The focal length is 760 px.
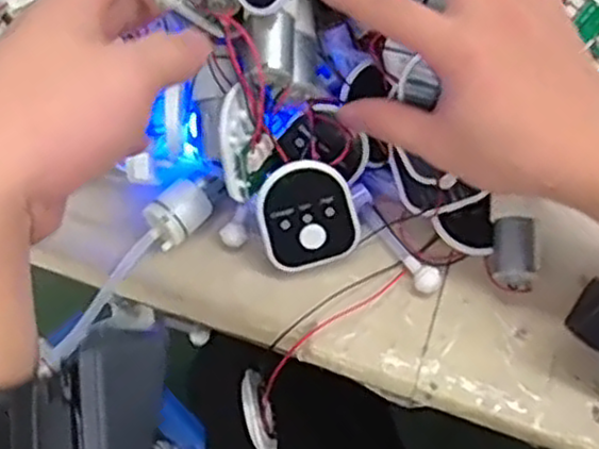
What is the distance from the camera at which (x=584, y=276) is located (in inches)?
16.53

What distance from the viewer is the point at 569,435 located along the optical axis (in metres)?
0.374

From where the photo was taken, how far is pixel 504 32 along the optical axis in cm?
33.0

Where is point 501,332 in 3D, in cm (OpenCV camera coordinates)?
(10.3, 5.5, 39.4)

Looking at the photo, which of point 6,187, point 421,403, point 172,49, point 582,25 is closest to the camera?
point 6,187

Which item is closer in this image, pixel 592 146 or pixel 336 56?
pixel 592 146

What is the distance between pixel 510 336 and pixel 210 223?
0.168 m

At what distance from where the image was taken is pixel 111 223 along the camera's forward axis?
16.61 inches

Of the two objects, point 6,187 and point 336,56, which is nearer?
point 6,187

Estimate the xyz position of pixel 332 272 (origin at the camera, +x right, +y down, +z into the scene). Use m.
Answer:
(0.018, 0.026, 0.411)

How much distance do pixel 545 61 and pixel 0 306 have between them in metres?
0.245

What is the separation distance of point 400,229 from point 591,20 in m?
0.169

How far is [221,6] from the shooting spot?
1.196 feet

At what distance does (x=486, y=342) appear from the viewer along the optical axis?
0.392m

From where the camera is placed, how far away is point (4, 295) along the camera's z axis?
0.754 ft

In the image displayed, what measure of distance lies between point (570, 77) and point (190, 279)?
0.212 m

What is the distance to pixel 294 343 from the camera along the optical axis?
390 millimetres

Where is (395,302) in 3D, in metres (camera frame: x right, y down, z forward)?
(0.050, 0.041, 0.403)

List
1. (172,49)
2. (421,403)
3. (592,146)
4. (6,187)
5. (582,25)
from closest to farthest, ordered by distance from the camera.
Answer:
(6,187)
(172,49)
(592,146)
(421,403)
(582,25)

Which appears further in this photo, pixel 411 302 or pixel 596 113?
pixel 411 302

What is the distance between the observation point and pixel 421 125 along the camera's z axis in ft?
1.191

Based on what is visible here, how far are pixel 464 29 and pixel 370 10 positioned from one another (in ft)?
0.156

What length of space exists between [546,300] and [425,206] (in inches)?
3.13
